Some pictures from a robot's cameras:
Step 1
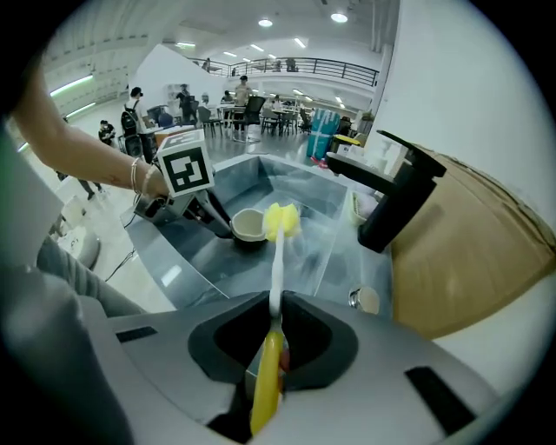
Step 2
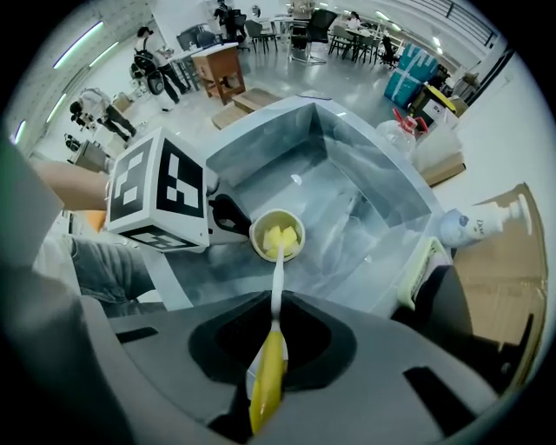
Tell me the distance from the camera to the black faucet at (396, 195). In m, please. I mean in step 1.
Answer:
0.14 m
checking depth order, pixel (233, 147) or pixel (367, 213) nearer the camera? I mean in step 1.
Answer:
Pixel (367, 213)
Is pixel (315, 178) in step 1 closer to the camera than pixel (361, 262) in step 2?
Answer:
No
